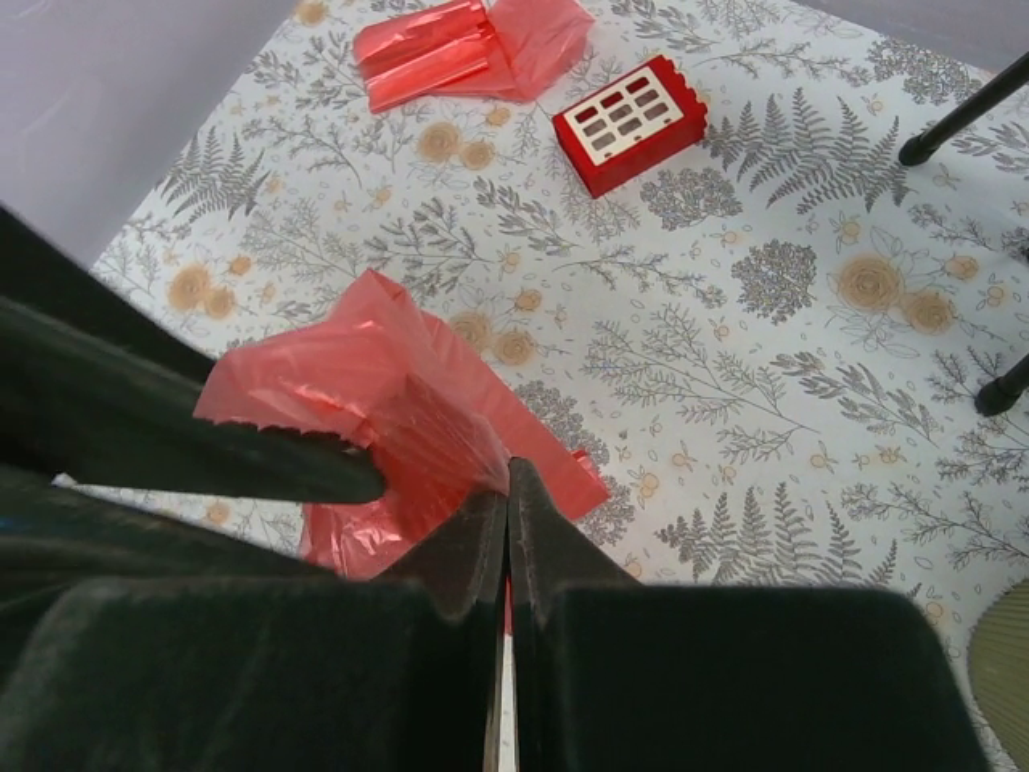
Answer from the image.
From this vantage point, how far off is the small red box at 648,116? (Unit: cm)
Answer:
46.4 cm
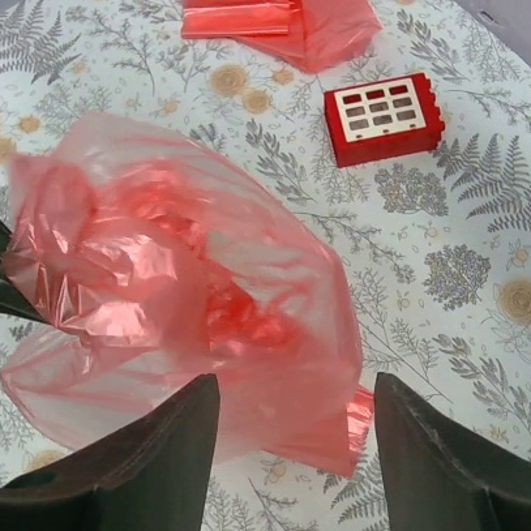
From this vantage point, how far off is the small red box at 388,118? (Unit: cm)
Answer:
46.2 cm
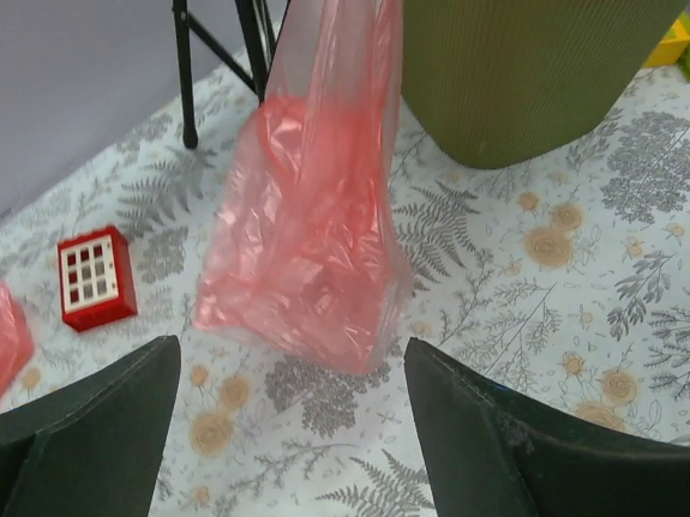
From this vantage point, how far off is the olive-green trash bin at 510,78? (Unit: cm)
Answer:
39.5 cm
